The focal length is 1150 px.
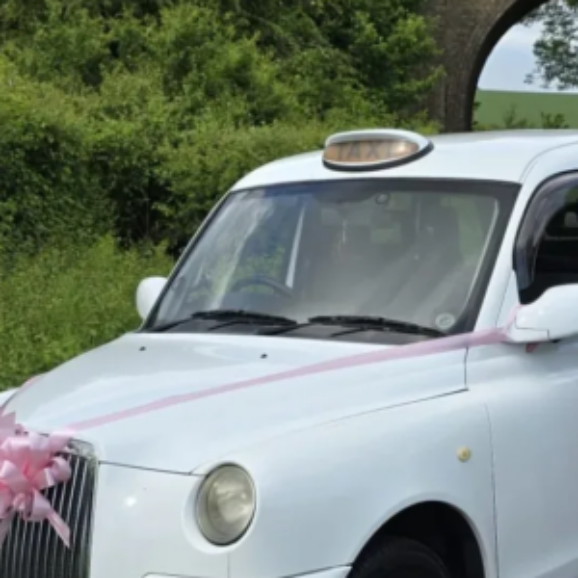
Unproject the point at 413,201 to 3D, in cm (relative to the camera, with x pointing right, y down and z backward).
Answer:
(49, -34, -450)

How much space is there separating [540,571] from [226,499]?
143 cm

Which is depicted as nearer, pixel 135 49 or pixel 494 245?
pixel 494 245

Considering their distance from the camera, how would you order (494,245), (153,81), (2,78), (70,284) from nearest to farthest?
(494,245) < (70,284) < (2,78) < (153,81)

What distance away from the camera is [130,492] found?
3.32 m

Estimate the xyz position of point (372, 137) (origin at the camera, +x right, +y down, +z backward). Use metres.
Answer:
(0.35, -0.63, -4.83)

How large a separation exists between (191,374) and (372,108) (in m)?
19.8

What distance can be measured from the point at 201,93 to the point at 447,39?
14.7m

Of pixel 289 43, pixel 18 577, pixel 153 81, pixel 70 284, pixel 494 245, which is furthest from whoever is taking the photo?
pixel 289 43

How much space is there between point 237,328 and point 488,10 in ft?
85.5

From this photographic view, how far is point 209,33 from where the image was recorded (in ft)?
57.4

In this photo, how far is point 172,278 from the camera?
505 cm

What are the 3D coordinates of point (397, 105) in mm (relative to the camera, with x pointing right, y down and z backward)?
(2455, -4128, -25997)

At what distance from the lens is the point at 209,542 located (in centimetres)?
321

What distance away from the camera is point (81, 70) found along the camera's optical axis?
1692 cm

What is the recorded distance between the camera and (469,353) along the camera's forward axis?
3.99m

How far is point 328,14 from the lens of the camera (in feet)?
79.4

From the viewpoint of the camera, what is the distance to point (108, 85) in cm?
1511

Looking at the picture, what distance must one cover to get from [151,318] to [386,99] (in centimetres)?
2123

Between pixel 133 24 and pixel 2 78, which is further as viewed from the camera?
pixel 133 24

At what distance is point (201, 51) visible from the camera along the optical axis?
17095 millimetres

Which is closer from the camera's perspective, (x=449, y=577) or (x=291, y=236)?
(x=449, y=577)

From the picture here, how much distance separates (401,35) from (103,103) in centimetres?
1241
